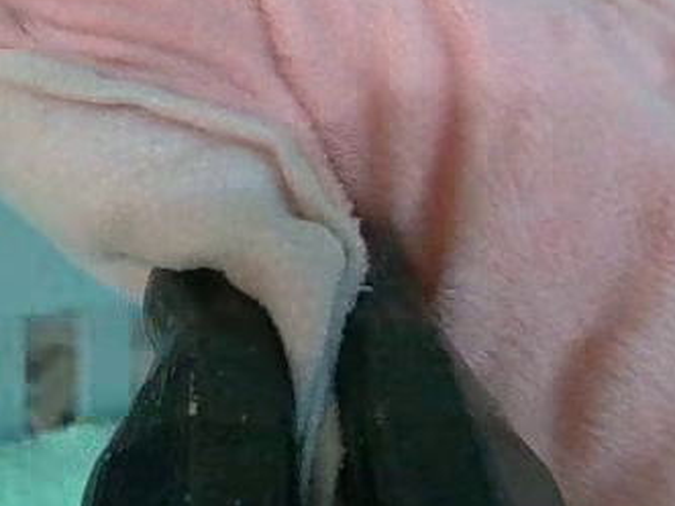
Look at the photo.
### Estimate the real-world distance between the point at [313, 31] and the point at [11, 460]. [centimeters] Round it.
roughly 65cm

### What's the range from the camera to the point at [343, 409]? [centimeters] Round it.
roughly 7cm

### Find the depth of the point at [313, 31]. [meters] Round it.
roughly 0.10m

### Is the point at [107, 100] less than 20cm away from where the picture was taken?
yes

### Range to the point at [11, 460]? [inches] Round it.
roughly 26in

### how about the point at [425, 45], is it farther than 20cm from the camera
no

